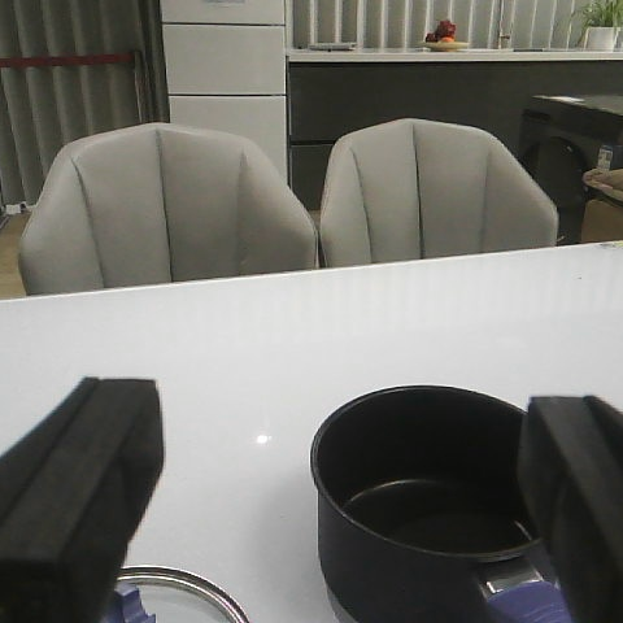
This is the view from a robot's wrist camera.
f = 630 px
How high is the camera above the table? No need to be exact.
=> 355 millimeters.
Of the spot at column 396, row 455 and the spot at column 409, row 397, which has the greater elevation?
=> The spot at column 409, row 397.
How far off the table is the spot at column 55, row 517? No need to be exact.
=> 300 millimeters.
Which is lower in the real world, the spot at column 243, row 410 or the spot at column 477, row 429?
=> The spot at column 243, row 410.
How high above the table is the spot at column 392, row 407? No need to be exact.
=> 74 millimeters.
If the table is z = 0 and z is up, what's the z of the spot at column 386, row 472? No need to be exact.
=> 16 millimeters.
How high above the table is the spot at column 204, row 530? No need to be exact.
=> 0 millimeters.
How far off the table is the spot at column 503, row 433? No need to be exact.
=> 68 millimeters.
